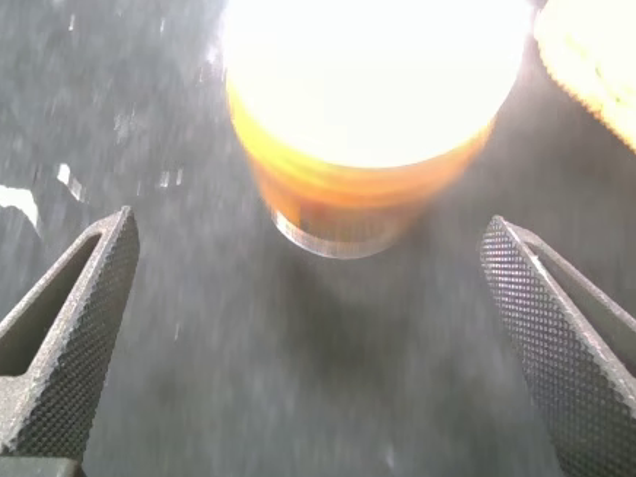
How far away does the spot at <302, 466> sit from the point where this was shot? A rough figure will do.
I'd estimate 0.16 metres.

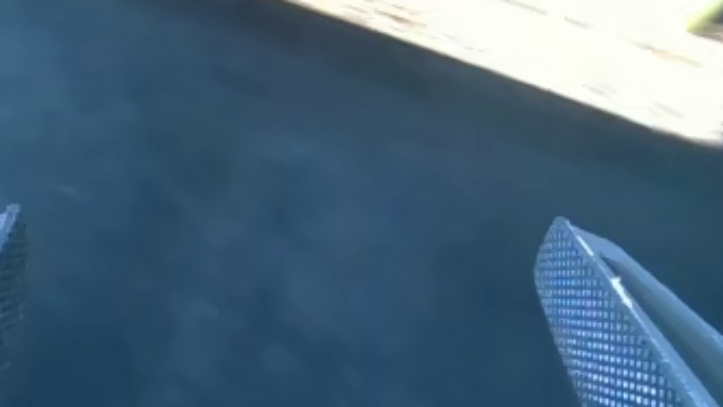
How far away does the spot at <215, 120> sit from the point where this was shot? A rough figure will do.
I'd estimate 0.37 metres.

